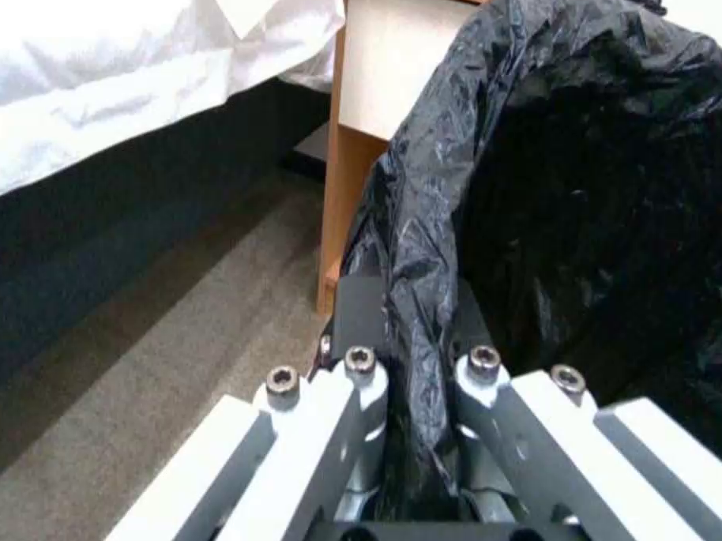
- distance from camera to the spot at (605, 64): 142 mm.
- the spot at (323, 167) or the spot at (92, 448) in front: The spot at (92, 448).
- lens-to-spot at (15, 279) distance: 297 mm.
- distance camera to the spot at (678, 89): 146 mm.
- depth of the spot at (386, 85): 494 mm.
